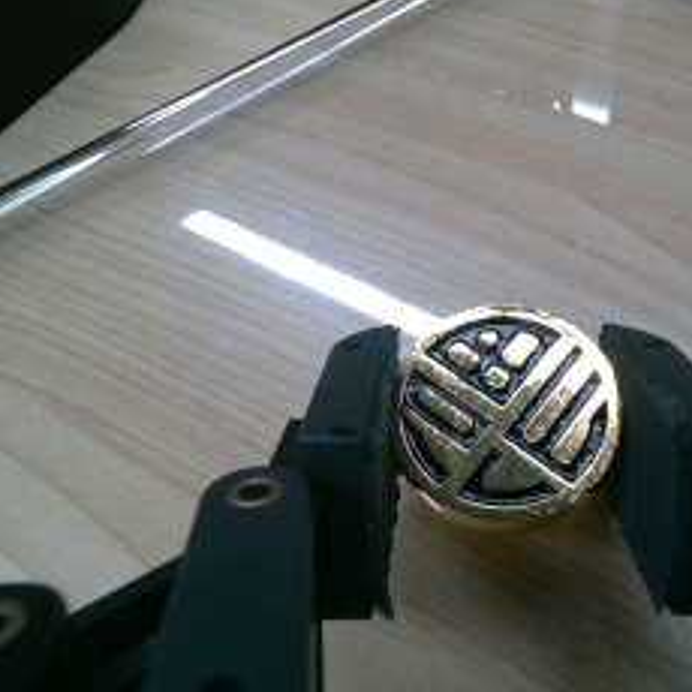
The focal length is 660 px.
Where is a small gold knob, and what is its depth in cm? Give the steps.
Position in the image: (506, 395)
Edge pixels: (398, 418), (618, 418)
Apparent span = 618 - 398 = 220 px
True span ≈ 2.7 cm
Distance = focal length · true span / apparent span = 660 · 2.7 / 220 = 8.1 cm
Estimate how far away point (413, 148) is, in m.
0.162
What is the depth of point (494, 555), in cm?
11.0
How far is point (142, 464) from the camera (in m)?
0.126
